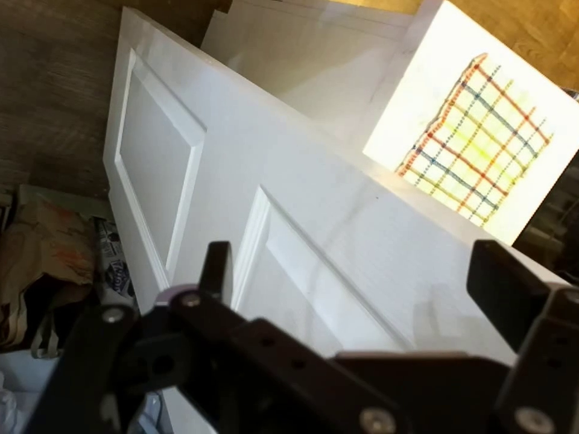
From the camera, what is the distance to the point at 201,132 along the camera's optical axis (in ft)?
1.977

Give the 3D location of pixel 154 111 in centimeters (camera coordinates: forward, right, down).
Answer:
(82.3, -25.5, -19.8)

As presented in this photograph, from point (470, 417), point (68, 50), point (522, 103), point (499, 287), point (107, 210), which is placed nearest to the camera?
point (470, 417)

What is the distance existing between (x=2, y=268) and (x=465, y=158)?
3.365 ft

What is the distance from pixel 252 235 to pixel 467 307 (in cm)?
26.3

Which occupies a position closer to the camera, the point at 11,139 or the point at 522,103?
the point at 522,103

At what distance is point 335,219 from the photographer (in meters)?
0.345

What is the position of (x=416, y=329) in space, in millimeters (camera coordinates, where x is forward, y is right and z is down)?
(272, 77, 68)

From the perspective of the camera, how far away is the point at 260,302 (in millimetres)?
448

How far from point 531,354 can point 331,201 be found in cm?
26.1

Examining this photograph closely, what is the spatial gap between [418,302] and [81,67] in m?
1.199

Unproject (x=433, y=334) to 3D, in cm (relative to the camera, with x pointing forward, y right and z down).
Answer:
(26.0, 8.3, 6.8)

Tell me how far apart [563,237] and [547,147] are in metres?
1.313

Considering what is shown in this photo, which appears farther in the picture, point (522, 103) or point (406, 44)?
point (522, 103)

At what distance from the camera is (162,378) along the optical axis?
11.3 cm

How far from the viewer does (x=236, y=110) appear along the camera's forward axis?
50.9 centimetres

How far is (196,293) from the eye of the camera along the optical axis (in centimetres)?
11.6

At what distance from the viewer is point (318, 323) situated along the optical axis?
36.1cm

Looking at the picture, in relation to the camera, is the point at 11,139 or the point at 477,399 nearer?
the point at 477,399

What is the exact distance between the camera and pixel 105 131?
4.216 ft

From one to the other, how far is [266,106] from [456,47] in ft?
1.080

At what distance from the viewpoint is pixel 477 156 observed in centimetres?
75.2

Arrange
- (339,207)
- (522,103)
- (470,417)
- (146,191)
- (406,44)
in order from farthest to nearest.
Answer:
(146,191) > (522,103) > (406,44) > (339,207) > (470,417)
